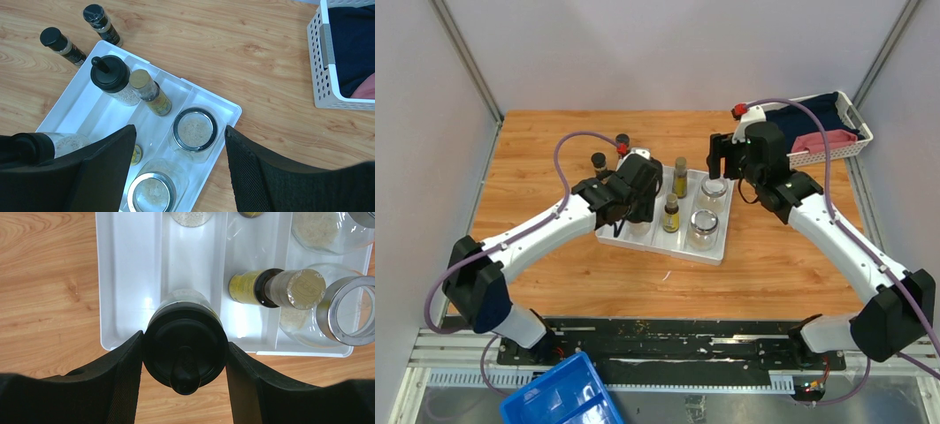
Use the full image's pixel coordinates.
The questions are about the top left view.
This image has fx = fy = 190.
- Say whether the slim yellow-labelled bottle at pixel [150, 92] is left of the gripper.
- yep
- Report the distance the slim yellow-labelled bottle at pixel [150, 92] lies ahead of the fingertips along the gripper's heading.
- Around 11.6 centimetres forward.
